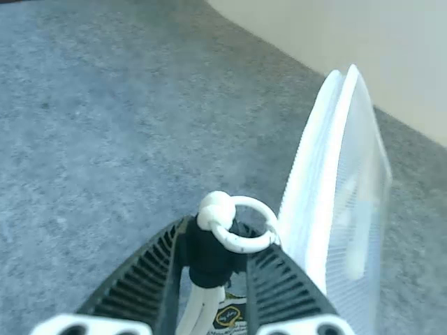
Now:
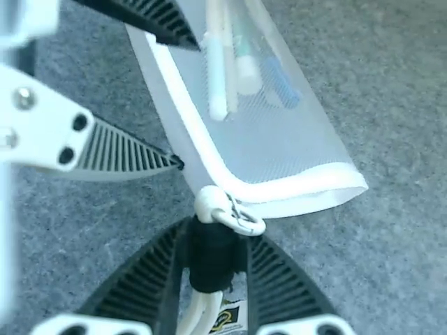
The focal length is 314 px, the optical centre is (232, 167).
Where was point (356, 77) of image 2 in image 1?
[434, 268]
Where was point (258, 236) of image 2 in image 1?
on the gripper
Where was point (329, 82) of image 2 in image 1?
[405, 271]
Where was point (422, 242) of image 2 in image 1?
out of view
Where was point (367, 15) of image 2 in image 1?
[437, 200]
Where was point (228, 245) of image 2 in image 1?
moved
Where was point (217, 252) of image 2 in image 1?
moved
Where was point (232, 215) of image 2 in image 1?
moved
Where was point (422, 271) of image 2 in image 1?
out of view
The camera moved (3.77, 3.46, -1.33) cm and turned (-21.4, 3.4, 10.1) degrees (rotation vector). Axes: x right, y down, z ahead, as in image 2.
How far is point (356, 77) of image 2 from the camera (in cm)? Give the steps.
Same point in image 1: (434, 268)
Lens distortion: small
With the camera's turn undone = (434, 268) rotated by (21.4, -3.4, -10.1) degrees = (407, 114)
Shift in x = 407 - 356 = 51 px
Pixels from centre = 407 - 232 = 175 px
Depth = (focal length × move right - pixels from centre × move ahead) / shift = (314 × 3.77 - 175 × (-1.33)) / 51 = (1183.78 - (-232.75)) / 51 = 1416.53 / 51 = 27.8 cm
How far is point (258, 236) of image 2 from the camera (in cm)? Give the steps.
Same point in image 1: it moves with the camera, so can't triangulate
Estimated depth ≈ 11.6 cm
